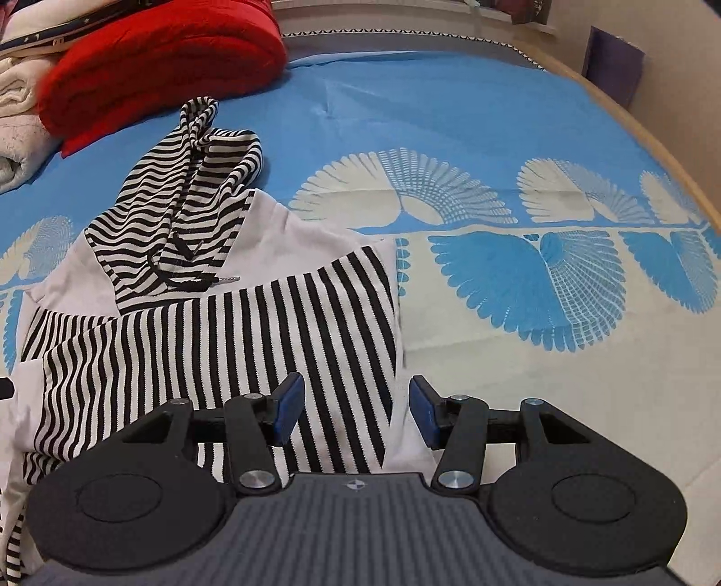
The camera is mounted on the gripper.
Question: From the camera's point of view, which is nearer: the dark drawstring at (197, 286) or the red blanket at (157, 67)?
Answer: The closer one is the dark drawstring.

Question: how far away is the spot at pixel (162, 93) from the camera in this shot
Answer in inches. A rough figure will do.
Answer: Close to 20 in.

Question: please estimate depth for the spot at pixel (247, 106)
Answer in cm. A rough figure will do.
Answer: It's roughly 54 cm from the lens.

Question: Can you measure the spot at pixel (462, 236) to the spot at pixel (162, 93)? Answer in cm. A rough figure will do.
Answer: It comes to 65 cm.

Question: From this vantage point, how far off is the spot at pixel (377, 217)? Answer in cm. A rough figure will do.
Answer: I'd estimate 37 cm.

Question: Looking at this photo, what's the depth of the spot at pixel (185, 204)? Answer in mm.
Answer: Around 362 mm.

